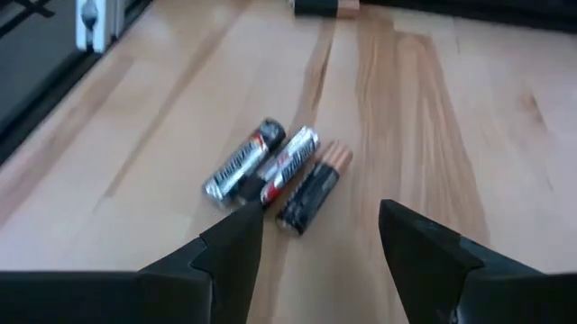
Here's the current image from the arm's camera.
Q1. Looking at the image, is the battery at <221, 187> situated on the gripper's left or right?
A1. It's left for the battery at <221, 187>.

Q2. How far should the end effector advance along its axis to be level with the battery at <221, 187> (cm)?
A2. 1.7 centimetres.

